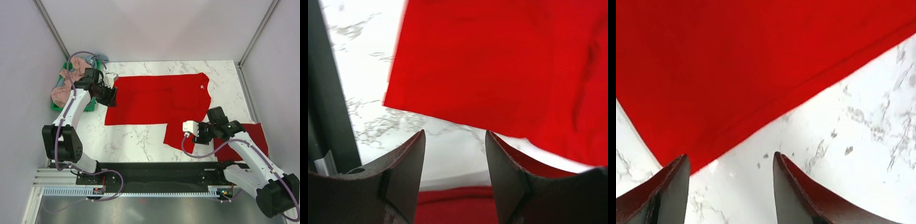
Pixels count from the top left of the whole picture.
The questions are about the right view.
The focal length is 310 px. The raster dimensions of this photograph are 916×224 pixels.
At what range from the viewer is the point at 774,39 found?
0.272 meters

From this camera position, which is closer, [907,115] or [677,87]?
[677,87]

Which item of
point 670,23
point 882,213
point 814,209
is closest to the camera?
point 814,209

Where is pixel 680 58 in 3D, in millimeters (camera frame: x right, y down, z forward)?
(-72, -45, 255)

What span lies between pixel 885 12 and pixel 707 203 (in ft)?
0.804

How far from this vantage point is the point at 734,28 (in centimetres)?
26.0

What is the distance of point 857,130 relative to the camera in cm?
31.9

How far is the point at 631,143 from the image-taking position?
0.265m

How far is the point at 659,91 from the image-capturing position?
25.8 centimetres

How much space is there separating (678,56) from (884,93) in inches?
7.85

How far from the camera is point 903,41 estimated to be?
304 mm

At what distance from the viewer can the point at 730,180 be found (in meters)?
0.300

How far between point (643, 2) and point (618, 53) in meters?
0.045

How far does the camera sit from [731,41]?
26.2 cm

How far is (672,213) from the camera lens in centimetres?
10.3

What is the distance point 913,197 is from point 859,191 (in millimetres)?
71

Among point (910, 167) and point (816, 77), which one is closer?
point (816, 77)

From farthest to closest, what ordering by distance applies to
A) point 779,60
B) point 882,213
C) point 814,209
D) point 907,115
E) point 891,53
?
point 882,213 > point 907,115 > point 891,53 > point 779,60 > point 814,209

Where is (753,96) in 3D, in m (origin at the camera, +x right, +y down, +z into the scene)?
(-0.012, -0.014, 0.281)

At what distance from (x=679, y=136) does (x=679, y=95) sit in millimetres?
38

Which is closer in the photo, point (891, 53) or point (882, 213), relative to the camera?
point (891, 53)

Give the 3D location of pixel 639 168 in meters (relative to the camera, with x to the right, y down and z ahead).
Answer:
(-0.117, 0.052, 0.273)

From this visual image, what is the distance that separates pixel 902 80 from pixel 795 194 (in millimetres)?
257
